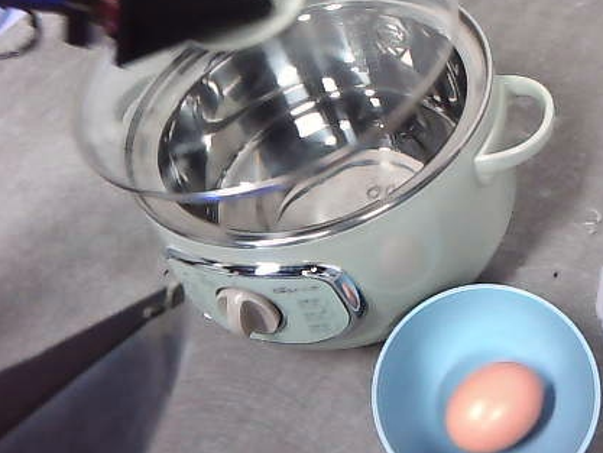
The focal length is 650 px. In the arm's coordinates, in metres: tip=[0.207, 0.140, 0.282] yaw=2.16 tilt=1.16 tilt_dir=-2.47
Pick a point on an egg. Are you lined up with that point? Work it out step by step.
Egg: at (493, 407)
Where the gripper would land if lowered vertically: below the picture
Offset right in the picture ≈ 0.013 m
Offset up in the picture ≈ 0.085 m
Picture right, in the arm's axes = (cos(yaw), sin(yaw)) = (cos(2.16), sin(2.16)) = (-0.556, 0.831)
Picture up, in the arm's axes = (-sin(yaw), cos(yaw)) = (-0.831, -0.556)
Move = offset right · picture right + offset up · picture up = 0.013 · (-0.556, 0.831) + 0.085 · (-0.831, -0.556) = (-0.078, -0.036) m
New position = tip + move = (0.207, 0.140) + (-0.078, -0.036) = (0.129, 0.104) m
Distance to move = √((-0.078)² + (-0.036)²) = 0.086 m
Lined up (within 0.02 m)? 0.086 ≥ 0.02, so no
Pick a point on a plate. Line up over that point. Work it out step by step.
Plate: at (404, 372)
Where the gripper would land if lowered vertically: below the picture
Offset right in the picture ≈ -0.037 m
Offset up in the picture ≈ 0.112 m
Picture right, in the arm's axes = (cos(yaw), sin(yaw)) = (cos(2.16), sin(2.16)) = (-0.556, 0.831)
Picture up, in the arm's axes = (-sin(yaw), cos(yaw)) = (-0.831, -0.556)
Move = offset right · picture right + offset up · picture up = -0.037 · (-0.556, 0.831) + 0.112 · (-0.831, -0.556) = (-0.073, -0.093) m
New position = tip + move = (0.207, 0.140) + (-0.073, -0.093) = (0.134, 0.047) m
Distance to move = √((-0.073)² + (-0.093)²) = 0.118 m
Lined up before the move (within 0.02 m)? 0.118 ≥ 0.02, so no
